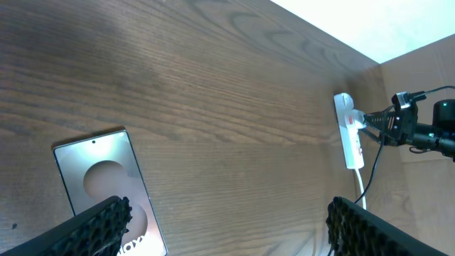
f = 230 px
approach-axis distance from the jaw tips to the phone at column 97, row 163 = 6 inches
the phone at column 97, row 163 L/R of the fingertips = left
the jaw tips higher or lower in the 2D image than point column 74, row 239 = higher
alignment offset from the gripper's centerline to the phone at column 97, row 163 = left by 6 inches, down by 3 inches
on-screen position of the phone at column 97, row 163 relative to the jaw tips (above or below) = above
